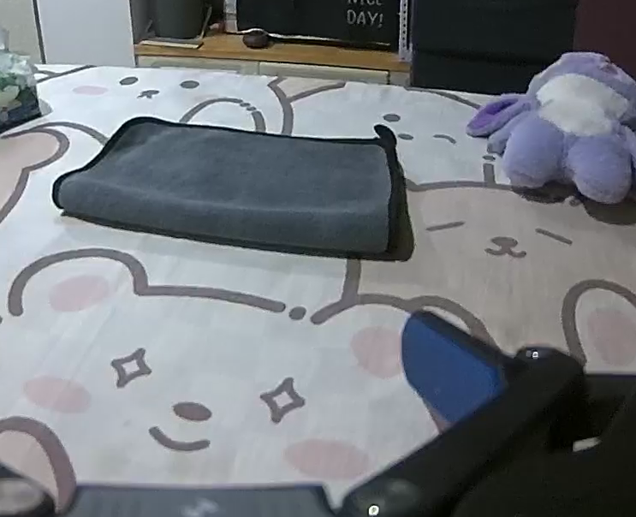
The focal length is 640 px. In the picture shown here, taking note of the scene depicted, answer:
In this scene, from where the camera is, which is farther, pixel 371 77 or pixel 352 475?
pixel 371 77

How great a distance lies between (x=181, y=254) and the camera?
0.509 metres

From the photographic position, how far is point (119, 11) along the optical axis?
224.9 centimetres

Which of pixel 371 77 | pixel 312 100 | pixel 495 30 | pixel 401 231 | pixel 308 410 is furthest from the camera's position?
pixel 371 77

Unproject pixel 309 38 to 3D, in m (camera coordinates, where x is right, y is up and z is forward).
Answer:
(-0.018, 0.822, 2.308)

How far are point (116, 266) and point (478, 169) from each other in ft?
1.216

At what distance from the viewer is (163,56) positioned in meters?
2.334

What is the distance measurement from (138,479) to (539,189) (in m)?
0.459

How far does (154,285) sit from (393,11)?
1.987 m

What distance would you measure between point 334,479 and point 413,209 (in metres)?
0.290

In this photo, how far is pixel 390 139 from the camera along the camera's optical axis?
0.677 m

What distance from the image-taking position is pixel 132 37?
2310 millimetres

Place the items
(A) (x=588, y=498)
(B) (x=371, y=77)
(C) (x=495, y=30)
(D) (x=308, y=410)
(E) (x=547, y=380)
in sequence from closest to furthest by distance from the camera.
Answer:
(A) (x=588, y=498), (E) (x=547, y=380), (D) (x=308, y=410), (C) (x=495, y=30), (B) (x=371, y=77)

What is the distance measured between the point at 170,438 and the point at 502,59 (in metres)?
1.227

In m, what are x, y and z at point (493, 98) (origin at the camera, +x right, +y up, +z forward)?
(0.229, 0.195, 0.776)

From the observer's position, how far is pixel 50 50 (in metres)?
2.392

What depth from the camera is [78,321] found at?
44.0 centimetres

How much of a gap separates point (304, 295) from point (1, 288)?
0.782ft

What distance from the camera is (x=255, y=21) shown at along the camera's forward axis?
2306mm

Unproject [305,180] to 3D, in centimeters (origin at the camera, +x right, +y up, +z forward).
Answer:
(-1.2, 7.2, 59.1)

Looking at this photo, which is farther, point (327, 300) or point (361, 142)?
point (361, 142)

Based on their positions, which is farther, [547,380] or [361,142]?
[361,142]

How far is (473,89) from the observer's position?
140.1cm
